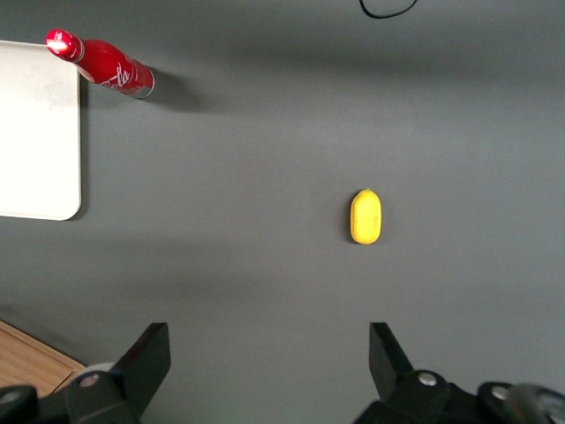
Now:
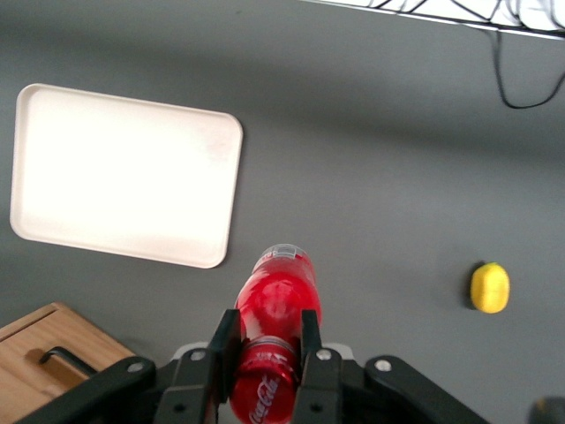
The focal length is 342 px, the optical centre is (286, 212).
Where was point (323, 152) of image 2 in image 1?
[173, 83]
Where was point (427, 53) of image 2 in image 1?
out of view
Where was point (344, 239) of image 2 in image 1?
[208, 177]
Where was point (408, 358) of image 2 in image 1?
[293, 300]
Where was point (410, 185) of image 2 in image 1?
[271, 111]
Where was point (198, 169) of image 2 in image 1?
[39, 112]
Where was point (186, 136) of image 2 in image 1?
[19, 76]
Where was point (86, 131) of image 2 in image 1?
out of view
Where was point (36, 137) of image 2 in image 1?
out of view
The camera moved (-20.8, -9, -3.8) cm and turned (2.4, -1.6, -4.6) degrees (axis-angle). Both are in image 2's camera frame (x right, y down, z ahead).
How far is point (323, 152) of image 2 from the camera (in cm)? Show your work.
Match in image 1: (173, 83)
Lens distortion: small
With the camera's turn undone = (173, 83) rotated by (-2.4, 1.6, 4.6) degrees = (195, 92)
Shift in x = 195 - 323 = -128 px
Pixels from centre = 195 - 286 = -91 px
Depth = (focal length · move right - pixels from centre · move ahead) / shift = (342 · (-20.8) - (-91) · (-3.8)) / (-128) = (-7113.6 - 345.8) / (-128) = -7459.4 / (-128) = 58.3 cm
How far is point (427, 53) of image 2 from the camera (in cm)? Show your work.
Match in image 1: out of view, so can't triangulate
Depth ≈ 55.7 cm
